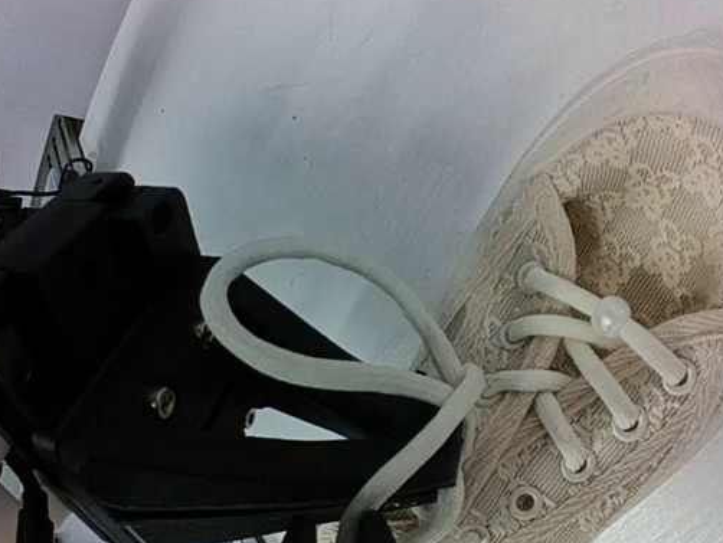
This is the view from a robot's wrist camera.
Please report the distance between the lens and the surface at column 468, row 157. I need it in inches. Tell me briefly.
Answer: Close to 7.6 inches.
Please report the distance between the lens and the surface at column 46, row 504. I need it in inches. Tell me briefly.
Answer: Close to 3.6 inches.
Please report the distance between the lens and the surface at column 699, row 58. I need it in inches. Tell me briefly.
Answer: Close to 3.7 inches.
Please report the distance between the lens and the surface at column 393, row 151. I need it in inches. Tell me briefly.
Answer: Close to 8.6 inches.
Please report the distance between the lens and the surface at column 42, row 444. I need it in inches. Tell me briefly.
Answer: Close to 3.2 inches.
